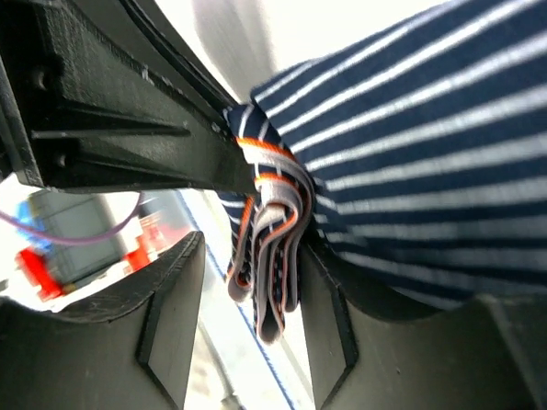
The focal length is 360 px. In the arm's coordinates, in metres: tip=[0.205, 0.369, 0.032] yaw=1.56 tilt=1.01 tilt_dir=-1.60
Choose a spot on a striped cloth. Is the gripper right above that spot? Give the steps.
Striped cloth: at (415, 127)
Where the gripper would land: (292, 208)
Error right in the image ≈ 0.038 m
Error up in the image ≈ 0.073 m
Image right, in the arm's axes = (cos(yaw), sin(yaw)) = (cos(1.56), sin(1.56)) = (0.011, 1.000)
Image up, in the arm's axes = (-sin(yaw), cos(yaw)) = (-1.000, 0.011)
Move = error right × image right + error up × image up = 0.038 × (0.011, 1.000) + 0.073 × (-1.000, 0.011) = (-0.073, 0.039) m
New position = tip + move = (0.205, 0.369) + (-0.073, 0.039) = (0.132, 0.408) m
Length of the move = √((-0.073)² + 0.039²) = 0.083 m
Lined up (within 0.02 m)? 0.083 ≥ 0.02, so no
